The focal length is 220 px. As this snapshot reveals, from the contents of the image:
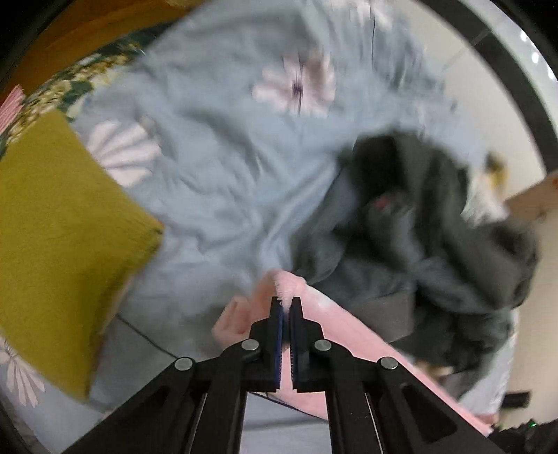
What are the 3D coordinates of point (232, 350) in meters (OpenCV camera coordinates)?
(-0.019, 0.042, 0.074)

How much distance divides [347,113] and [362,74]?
12.8 centimetres

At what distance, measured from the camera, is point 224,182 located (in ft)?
0.745

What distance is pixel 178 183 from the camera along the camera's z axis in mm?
211

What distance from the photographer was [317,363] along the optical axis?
7.1 cm

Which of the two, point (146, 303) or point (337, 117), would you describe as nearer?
point (146, 303)

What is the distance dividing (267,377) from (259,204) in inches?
7.53

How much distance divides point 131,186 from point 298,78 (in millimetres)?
285

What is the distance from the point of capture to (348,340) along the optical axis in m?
0.130

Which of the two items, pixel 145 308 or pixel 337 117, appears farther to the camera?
pixel 337 117

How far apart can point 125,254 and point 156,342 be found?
8.7cm

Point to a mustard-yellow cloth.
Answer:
[59, 244]

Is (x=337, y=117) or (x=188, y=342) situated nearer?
(x=188, y=342)

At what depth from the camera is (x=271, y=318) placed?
0.318 ft

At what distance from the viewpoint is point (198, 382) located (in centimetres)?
6.1

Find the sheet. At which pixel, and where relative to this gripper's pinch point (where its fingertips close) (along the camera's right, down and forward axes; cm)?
(216, 167), offset (-7.4, -11.8, 9.7)

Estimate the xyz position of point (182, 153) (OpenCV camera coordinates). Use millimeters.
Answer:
(-118, -103, 218)

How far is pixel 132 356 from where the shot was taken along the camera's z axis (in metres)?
0.146

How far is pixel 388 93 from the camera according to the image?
345mm
